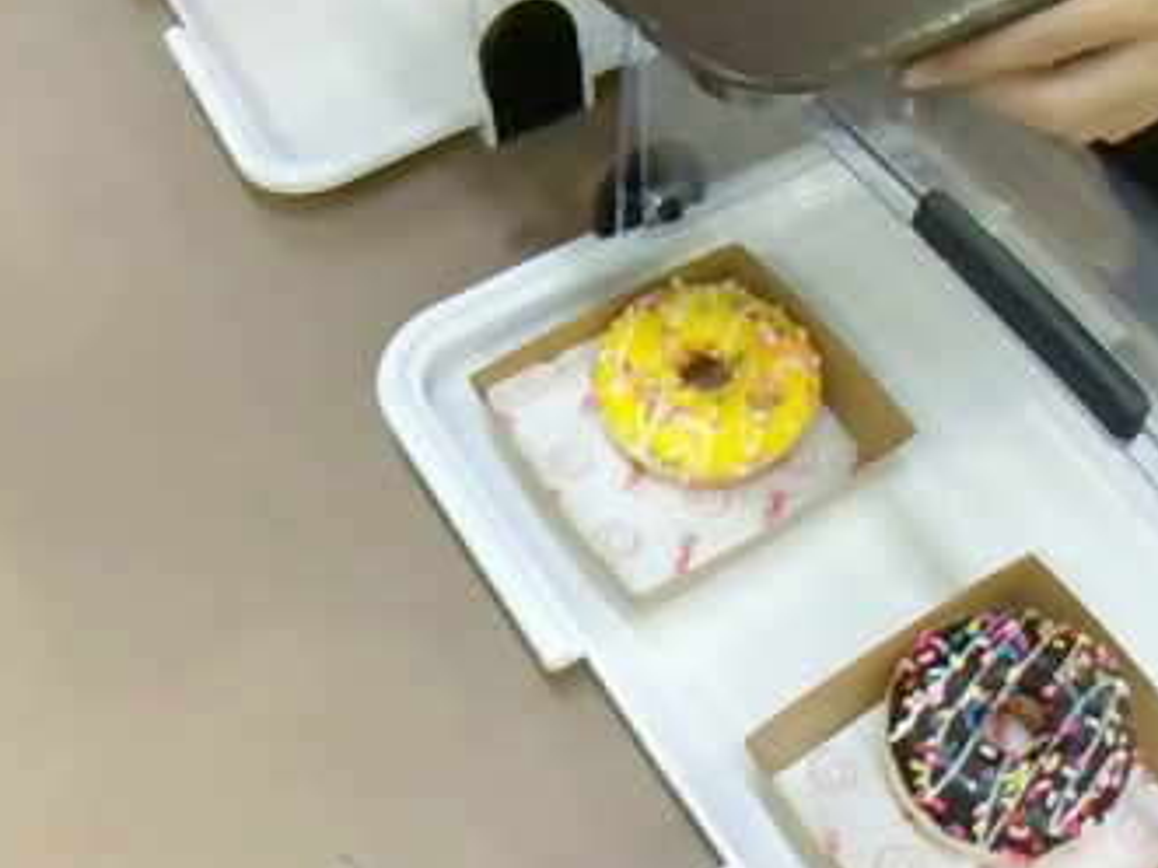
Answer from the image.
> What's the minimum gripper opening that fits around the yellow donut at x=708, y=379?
about 9.4 centimetres
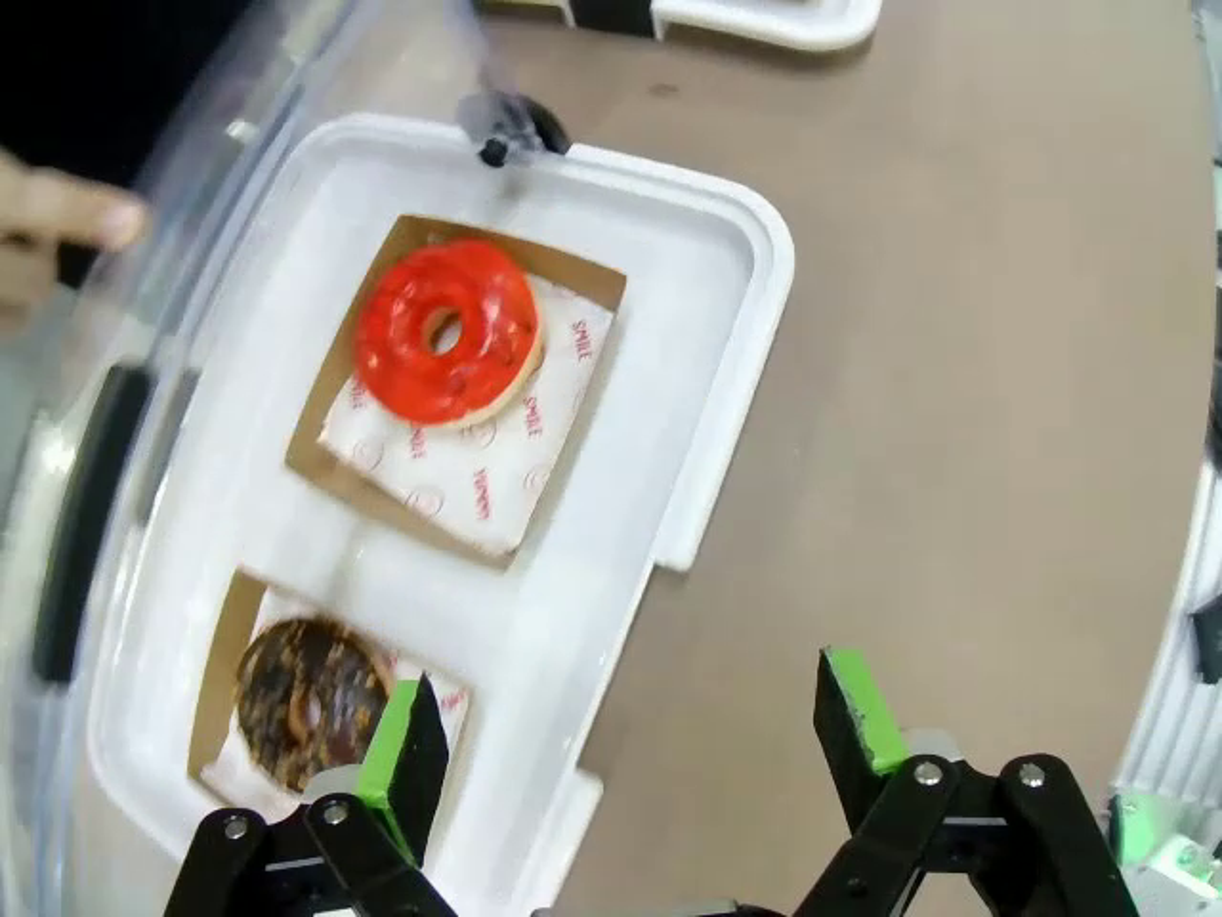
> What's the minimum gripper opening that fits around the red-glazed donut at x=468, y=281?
about 9.0 centimetres
